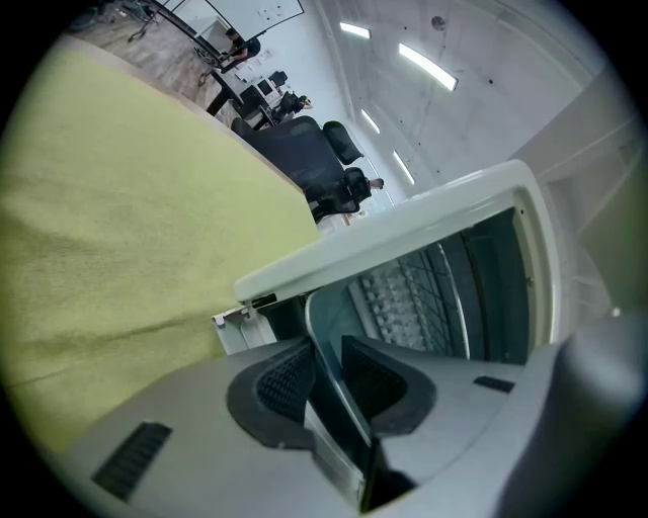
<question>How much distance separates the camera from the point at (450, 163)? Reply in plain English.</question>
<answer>I'd say 258.7 cm.</answer>
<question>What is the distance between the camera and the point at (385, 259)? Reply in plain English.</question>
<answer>The camera is 8.4 cm from the point at (385, 259).</answer>
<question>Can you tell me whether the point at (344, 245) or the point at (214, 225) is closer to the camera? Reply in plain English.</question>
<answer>Closer: the point at (344, 245)</answer>
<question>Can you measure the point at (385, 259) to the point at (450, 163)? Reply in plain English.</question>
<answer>Roughly 440.2 cm.</answer>
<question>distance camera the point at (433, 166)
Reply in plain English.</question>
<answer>I'd say 316.4 cm.</answer>
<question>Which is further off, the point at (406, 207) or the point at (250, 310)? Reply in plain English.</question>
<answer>Probably the point at (250, 310).</answer>
